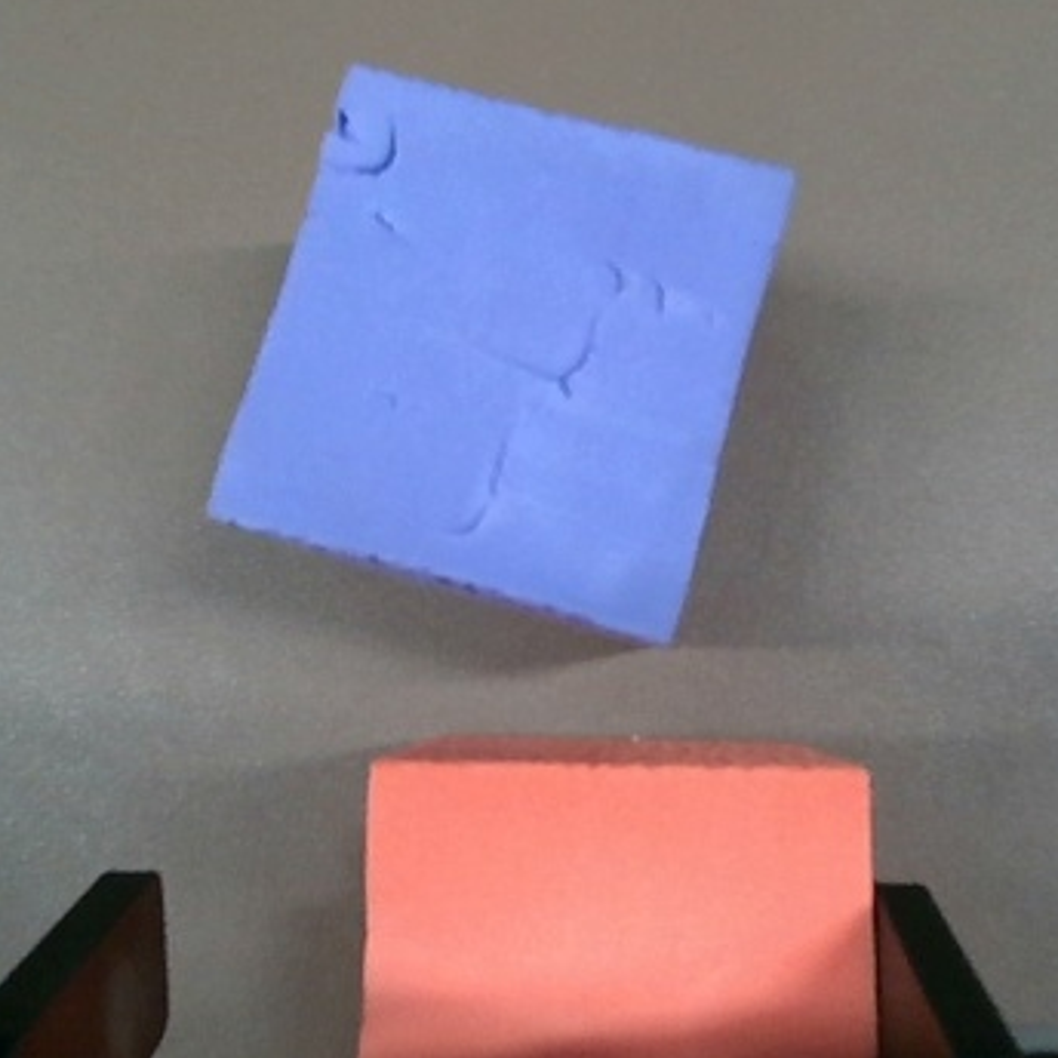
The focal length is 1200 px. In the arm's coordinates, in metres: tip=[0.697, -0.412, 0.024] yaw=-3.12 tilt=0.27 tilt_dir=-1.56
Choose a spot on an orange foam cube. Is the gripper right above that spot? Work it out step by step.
Orange foam cube: at (619, 970)
Going straight down, the gripper lands at: (516, 940)
Error right in the image ~ 0.014 m
Error up in the image ~ 0.002 m
Image right, in the arm's axes = (cos(yaw), sin(yaw)) = (cos(-3.12), sin(-3.12)) = (-1.000, -0.022)
Image up, in the arm's axes = (-sin(yaw), cos(yaw)) = (0.022, -1.000)
Move = error right * image right + error up * image up = 0.014 * (-1.000, -0.022) + 0.002 * (0.022, -1.000) = (-0.014, -0.002) m
Goal = tip + move = (0.697, -0.412) + (-0.014, -0.002) = (0.683, -0.414) m
Distance to move = sqrt((-0.014)**2 + (-0.002)**2) = 0.014 m
Lined up (within 0.02 m)? 0.014 < 0.02, so yes
